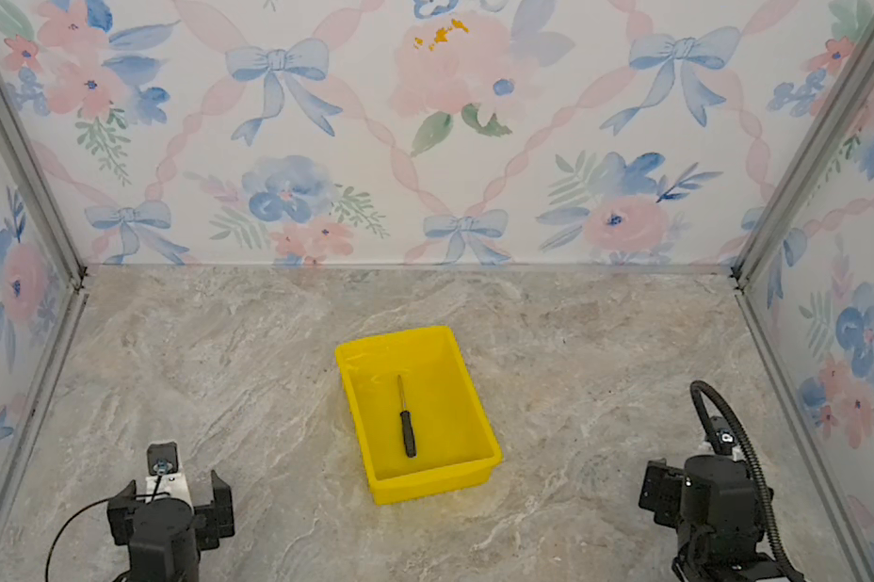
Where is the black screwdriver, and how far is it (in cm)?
(406, 415), 102.6 cm
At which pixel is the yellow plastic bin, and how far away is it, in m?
(458, 446), 0.988 m
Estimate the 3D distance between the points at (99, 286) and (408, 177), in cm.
56.1
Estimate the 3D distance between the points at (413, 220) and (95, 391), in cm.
57.7
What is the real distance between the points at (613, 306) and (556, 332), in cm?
12.0
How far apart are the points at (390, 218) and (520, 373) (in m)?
0.336
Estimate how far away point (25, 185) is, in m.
1.079
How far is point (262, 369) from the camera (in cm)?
109.3
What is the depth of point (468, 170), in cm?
111.2
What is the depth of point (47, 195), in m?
1.122
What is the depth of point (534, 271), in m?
1.228
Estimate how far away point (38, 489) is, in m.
0.972
